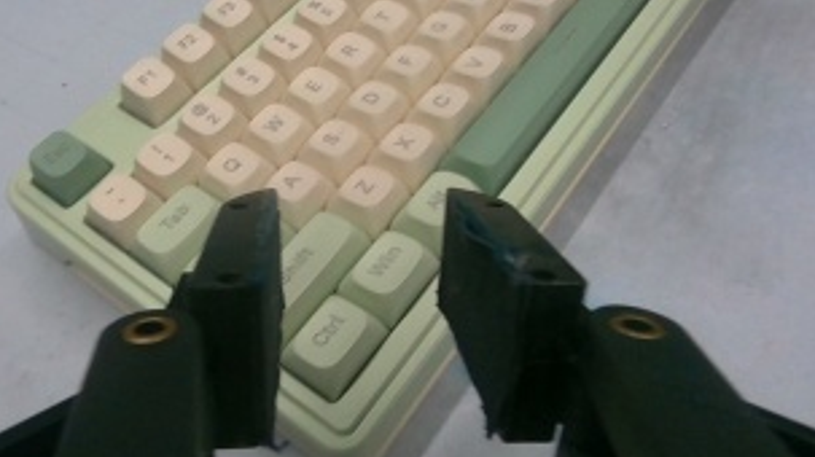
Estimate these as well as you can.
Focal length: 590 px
Query: Shifting my gaze from the space bar to the Ctrl key at column 332, row 348 in this shot, do my eyes move left or right?
Result: left
Query: Would the left-right distance between the Ctrl key at column 332, row 348 and the space bar start shrinking if the Ctrl key at column 332, row 348 rolled toward the left of the picture?
Result: no
Query: Which of the Ctrl key at column 332, row 348 or the space bar survives longer if the picture is cropped downward from its top?
Result: the Ctrl key
Query: If a gradient fades the image to black at its top edge, which of the Ctrl key at column 332, row 348 or the space bar would be dimmed more?
Result: the space bar
